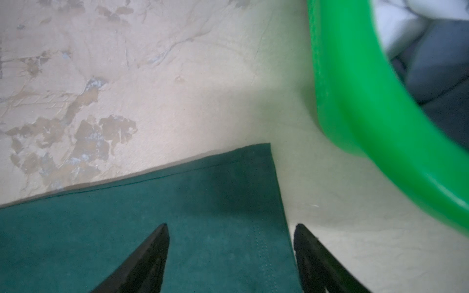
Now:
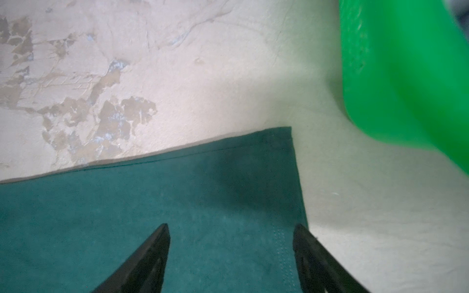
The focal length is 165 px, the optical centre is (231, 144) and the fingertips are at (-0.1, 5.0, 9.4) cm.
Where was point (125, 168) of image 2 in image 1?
[104, 191]
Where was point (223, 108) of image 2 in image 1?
[204, 125]
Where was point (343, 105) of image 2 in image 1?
[317, 121]
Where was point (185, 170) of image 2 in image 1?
[167, 191]
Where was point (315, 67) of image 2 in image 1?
[290, 84]
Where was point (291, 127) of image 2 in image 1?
[270, 143]
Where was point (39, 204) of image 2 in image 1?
[5, 236]
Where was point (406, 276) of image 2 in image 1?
[383, 282]
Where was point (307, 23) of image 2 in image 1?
[282, 43]
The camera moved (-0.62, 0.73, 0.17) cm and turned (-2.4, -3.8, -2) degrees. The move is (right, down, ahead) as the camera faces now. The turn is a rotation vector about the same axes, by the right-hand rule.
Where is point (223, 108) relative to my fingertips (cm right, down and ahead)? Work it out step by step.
Match in image 1: (204, 125)
Lens distortion: small
Corrected for the turn = (204, 125) rotated by (2.4, 3.8, 2) degrees = (216, 117)
Shift in y = 117 - 108 = 9 px, too small to triangulate
Estimated depth ≈ 14.5 cm
Right of the camera ≈ -0.7 cm
Down from the camera ≈ -3.0 cm
Offset = (right, down, depth) - fingertips = (-0.7, -3.0, 14.5) - (-0.1, 5.0, 9.4) = (-0.6, -8.0, 5.1) cm
Between the fingers? no
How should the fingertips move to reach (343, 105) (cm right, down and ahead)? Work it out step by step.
Match in image 1: (317, 121)
Lens distortion: small, but non-square pixels can throw off triangulation
Estimated depth ≈ 13.1 cm
Right of the camera ≈ 8.9 cm
Down from the camera ≈ -2.9 cm
Offset = (right, down, depth) - fingertips = (8.9, -2.9, 13.1) - (-0.1, 5.0, 9.4) = (9.0, -7.9, 3.7) cm
Between the fingers? no
